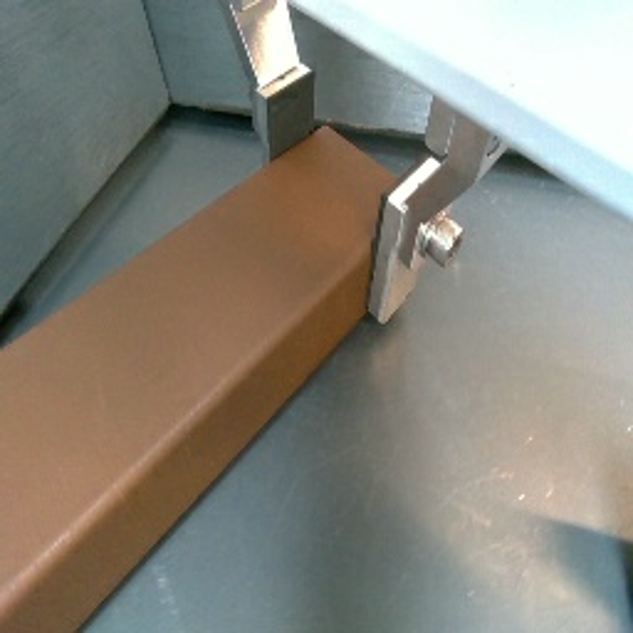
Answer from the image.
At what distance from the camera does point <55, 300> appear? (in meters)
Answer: 0.153 meters
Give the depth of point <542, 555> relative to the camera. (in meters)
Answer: 0.104 meters
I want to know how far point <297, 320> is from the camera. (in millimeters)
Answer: 116 millimeters
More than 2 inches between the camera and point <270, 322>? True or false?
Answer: True
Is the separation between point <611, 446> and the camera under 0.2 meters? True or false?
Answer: True
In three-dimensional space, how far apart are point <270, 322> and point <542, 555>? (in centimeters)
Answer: 8.9 centimeters
